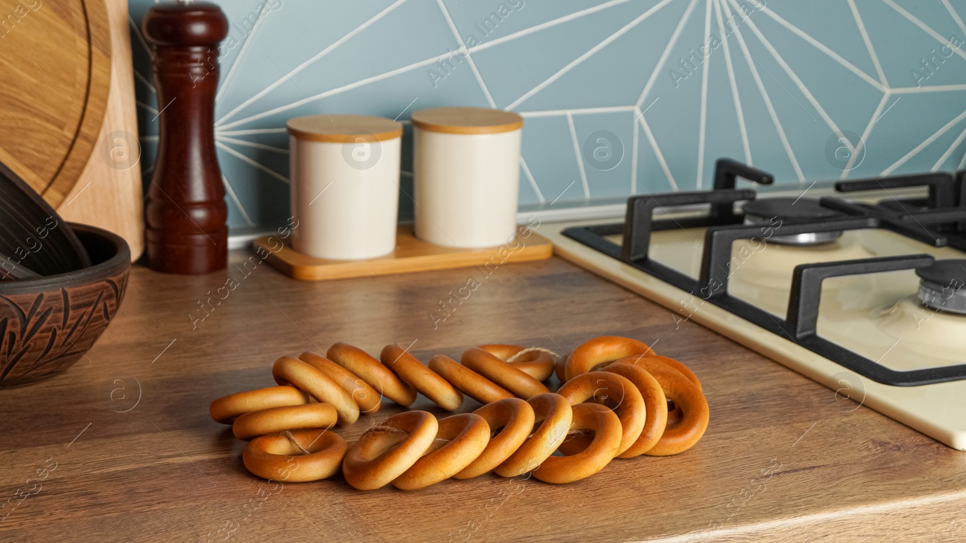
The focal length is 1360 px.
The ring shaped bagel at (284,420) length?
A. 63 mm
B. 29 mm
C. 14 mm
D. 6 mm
A
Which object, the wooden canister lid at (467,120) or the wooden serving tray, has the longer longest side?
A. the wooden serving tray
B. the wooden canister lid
A
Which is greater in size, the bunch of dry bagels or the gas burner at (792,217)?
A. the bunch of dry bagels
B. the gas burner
A
